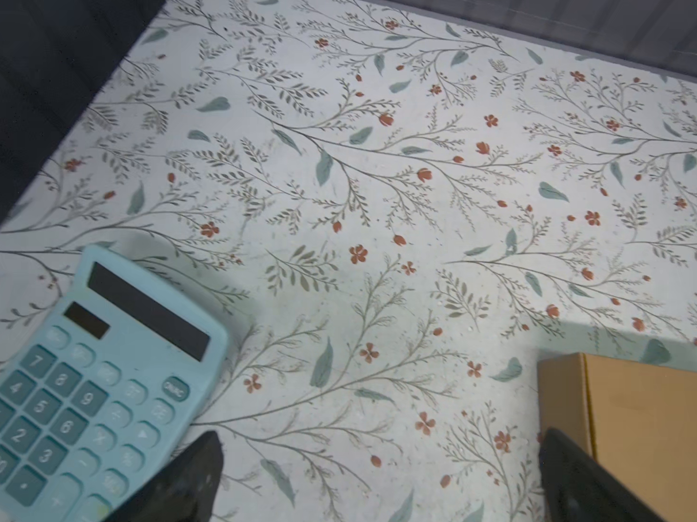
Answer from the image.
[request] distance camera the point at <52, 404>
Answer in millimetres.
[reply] 217 mm.
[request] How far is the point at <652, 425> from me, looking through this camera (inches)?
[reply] It's roughly 6.9 in from the lens.
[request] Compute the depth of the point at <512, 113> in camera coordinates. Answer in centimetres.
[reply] Approximately 34.4 cm.
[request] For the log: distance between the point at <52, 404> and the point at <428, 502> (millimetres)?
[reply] It comes to 246 mm.
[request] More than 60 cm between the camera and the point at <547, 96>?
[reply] No.
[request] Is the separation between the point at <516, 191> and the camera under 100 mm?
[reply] No.
